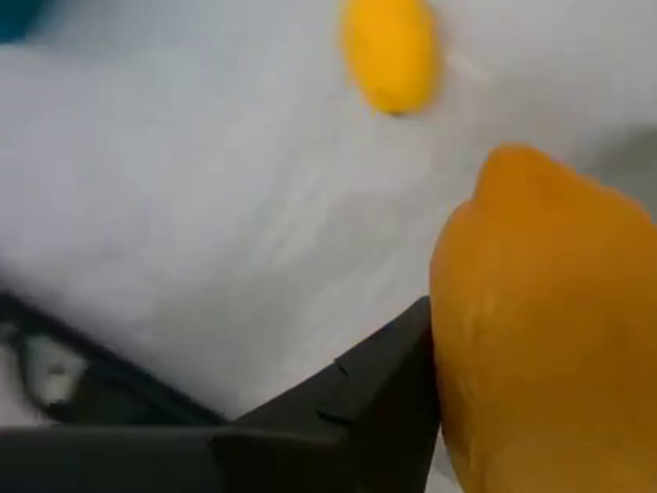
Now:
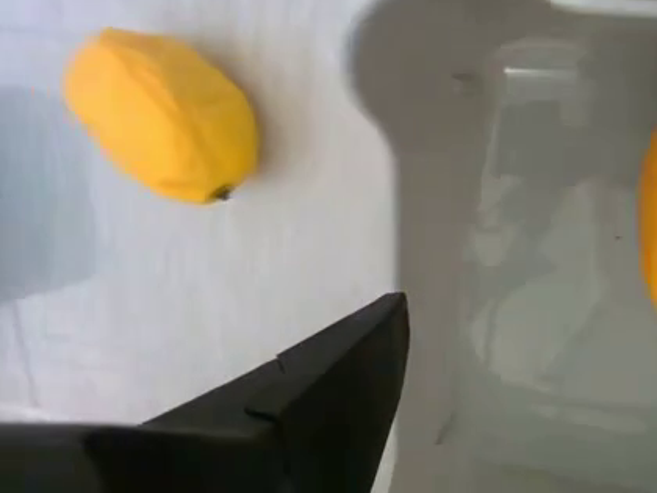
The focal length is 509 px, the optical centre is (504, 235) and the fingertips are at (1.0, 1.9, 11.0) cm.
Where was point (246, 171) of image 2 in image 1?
[420, 101]
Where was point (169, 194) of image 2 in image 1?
[373, 99]
